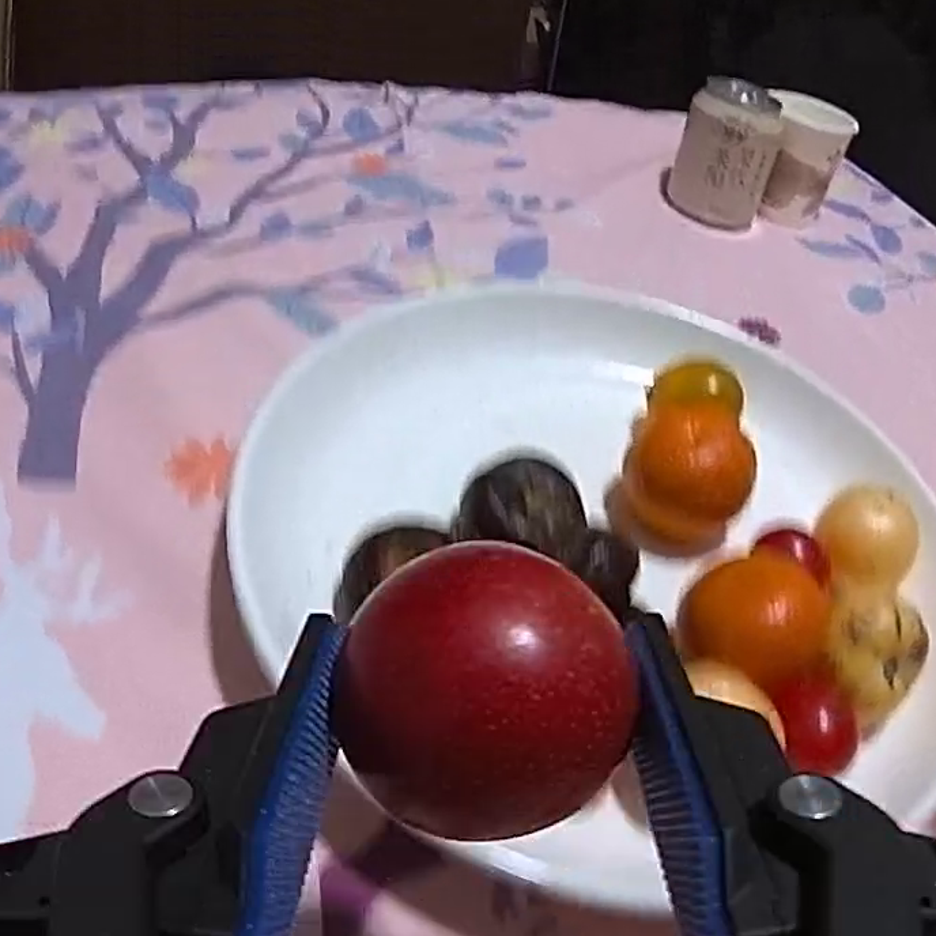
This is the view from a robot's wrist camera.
Operator: Which is it in the photo: is the red fruit @ 490,680 up or down from the white plate @ 376,429?
Robot: Down.
Operator: Is the red fruit @ 490,680 thinner than 2 inches in width? Answer yes or no.
Robot: Yes.
Operator: With the white plate @ 376,429 as the destination, does the red fruit @ 490,680 travel closer to the camera or farther from the camera?
Robot: Farther.
